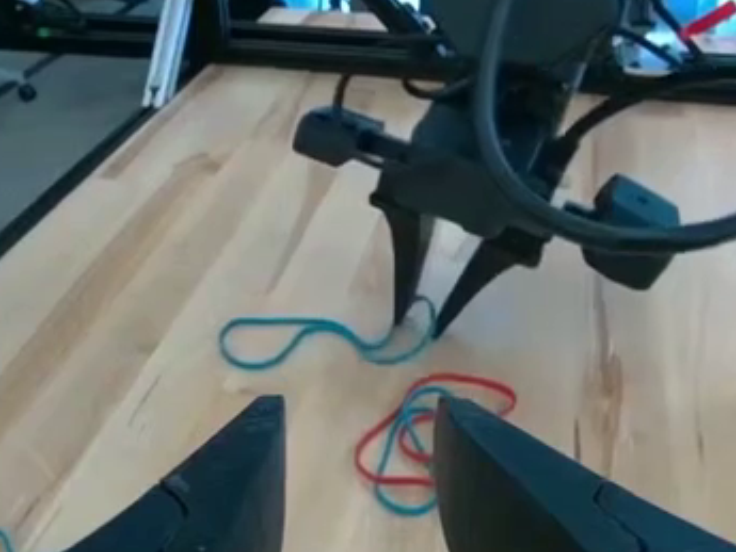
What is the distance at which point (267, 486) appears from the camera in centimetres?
7.9

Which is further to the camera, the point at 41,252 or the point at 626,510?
the point at 41,252

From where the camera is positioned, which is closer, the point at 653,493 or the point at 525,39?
the point at 525,39

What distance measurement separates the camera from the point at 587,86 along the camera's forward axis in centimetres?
64.7

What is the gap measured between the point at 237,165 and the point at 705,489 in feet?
1.265

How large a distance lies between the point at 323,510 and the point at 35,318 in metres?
0.216

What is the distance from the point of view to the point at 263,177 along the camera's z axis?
1.736 ft

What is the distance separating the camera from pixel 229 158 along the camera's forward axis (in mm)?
551

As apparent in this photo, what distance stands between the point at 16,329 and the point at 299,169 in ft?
0.797

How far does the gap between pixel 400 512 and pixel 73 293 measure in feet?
0.801

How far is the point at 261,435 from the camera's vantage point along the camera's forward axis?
0.087m

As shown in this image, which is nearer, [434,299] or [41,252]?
[434,299]

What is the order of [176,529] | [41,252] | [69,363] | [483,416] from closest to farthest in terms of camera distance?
[176,529], [483,416], [69,363], [41,252]

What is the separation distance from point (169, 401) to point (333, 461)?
0.302 ft

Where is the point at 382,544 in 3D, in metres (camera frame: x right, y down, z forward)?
(0.006, 0.112, 0.286)

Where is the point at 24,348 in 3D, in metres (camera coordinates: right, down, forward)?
(-0.194, 0.041, 0.374)

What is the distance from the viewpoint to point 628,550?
0.063 meters

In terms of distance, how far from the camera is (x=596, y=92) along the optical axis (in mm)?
648

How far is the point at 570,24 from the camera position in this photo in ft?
0.797

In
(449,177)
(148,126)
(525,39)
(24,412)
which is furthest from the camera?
(148,126)

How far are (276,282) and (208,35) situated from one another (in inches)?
15.17

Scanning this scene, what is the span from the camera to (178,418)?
0.337 meters

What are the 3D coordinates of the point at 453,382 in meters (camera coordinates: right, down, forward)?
(0.043, 0.055, 0.362)
